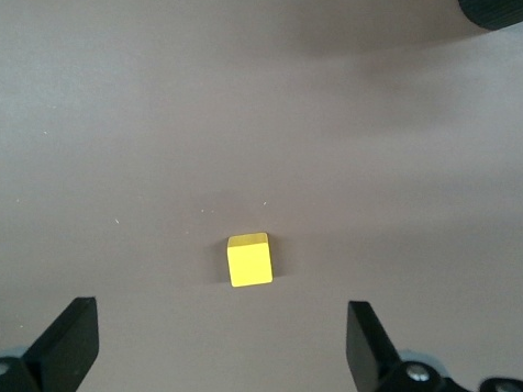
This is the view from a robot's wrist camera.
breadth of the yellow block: 5.1 cm
